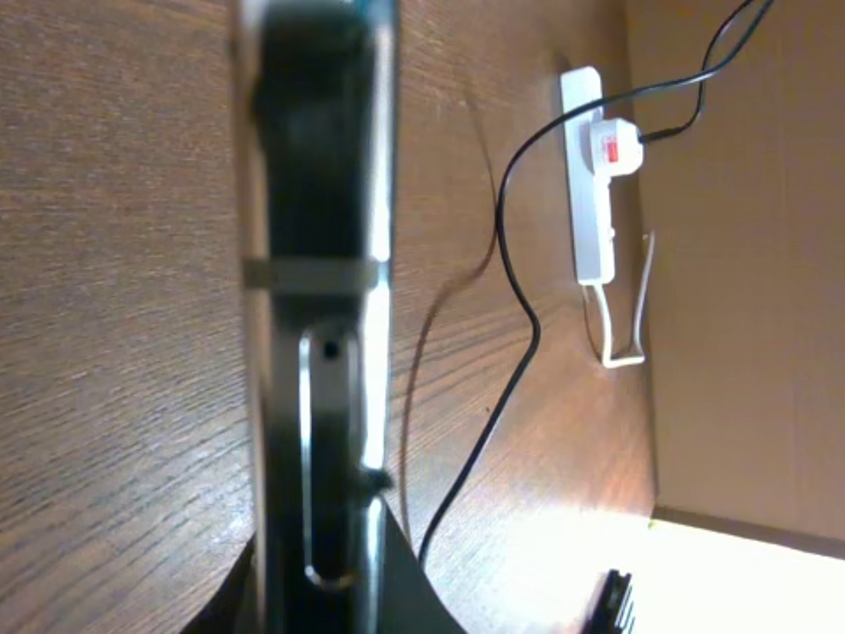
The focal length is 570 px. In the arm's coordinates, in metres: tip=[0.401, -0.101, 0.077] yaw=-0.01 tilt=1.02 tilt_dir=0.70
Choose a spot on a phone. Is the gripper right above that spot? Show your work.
Phone: pixel (314, 265)
Where the gripper would land: (67, 469)
Error right in the image ≈ -0.035 m, after correcting for the viewing angle (in raw pixels, the point is right of the landing spot)
Error up in the image ≈ 0.033 m
Image right, in the arm's axes = (cos(yaw), sin(yaw)) = (cos(-0.01), sin(-0.01)) = (1.000, -0.010)
Image up, in the arm's axes = (-sin(yaw), cos(yaw)) = (0.010, 1.000)
Move = error right · image right + error up · image up = -0.035 · (1.000, -0.010) + 0.033 · (0.010, 1.000) = (-0.035, 0.033) m
Goal = tip + move = (0.401, -0.101) + (-0.035, 0.033) = (0.366, -0.068) m
Length of the move = √((-0.035)² + 0.033²) = 0.048 m
Lined up (within 0.02 m)? 0.048 ≥ 0.02, so no
